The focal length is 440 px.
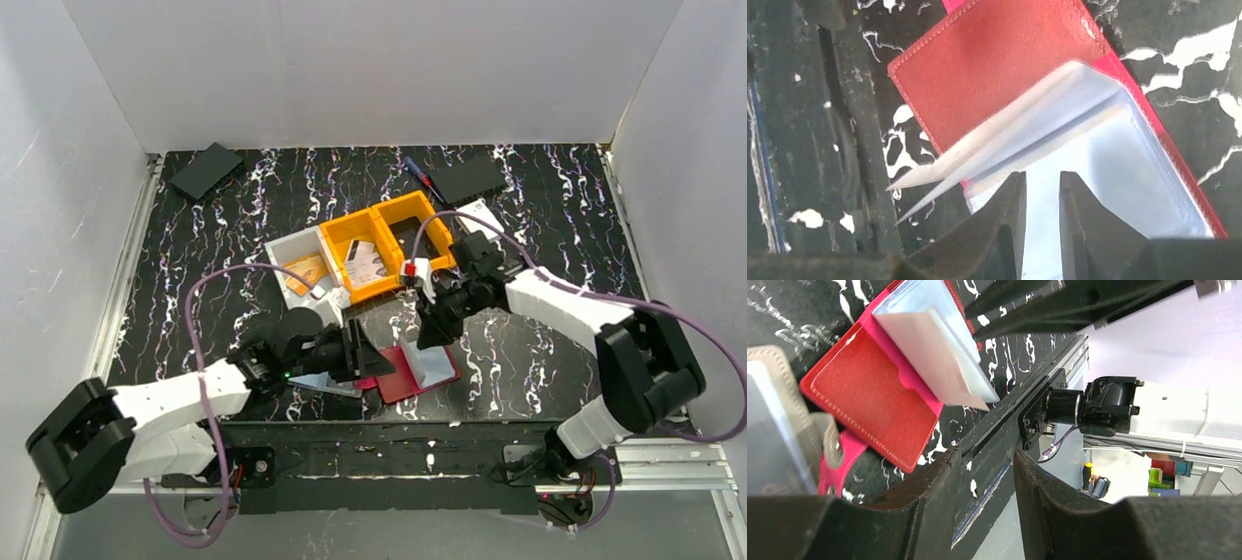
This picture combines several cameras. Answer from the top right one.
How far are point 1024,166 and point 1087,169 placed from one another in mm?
31

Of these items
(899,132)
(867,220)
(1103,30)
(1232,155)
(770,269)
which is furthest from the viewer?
(867,220)

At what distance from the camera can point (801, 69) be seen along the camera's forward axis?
291 mm

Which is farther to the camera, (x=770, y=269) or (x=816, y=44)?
(x=816, y=44)

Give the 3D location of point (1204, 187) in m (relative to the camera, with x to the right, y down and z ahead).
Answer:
(0.092, 0.021, 0.182)

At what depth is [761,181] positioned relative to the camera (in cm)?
31.1

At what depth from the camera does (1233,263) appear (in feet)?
0.102

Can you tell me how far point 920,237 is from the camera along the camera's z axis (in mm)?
257

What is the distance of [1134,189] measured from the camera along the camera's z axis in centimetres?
18.2

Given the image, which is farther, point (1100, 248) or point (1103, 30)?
point (1103, 30)

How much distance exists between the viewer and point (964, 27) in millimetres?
209

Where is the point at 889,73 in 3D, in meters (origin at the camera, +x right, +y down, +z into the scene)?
(-0.053, -0.034, 0.233)

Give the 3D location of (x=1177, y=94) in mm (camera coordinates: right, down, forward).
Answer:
(81, -20, 184)

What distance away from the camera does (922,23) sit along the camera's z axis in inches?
9.53

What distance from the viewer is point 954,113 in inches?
8.65

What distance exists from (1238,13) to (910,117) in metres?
0.174

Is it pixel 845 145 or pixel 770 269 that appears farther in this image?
pixel 845 145

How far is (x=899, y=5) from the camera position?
0.248 m

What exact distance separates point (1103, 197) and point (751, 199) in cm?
24.8

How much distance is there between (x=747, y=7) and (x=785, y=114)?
3.03 inches

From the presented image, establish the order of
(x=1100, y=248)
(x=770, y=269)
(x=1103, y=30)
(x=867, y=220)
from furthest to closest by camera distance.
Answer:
(x=867, y=220) → (x=1103, y=30) → (x=1100, y=248) → (x=770, y=269)

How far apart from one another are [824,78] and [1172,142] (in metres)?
0.212

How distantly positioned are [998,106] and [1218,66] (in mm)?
100
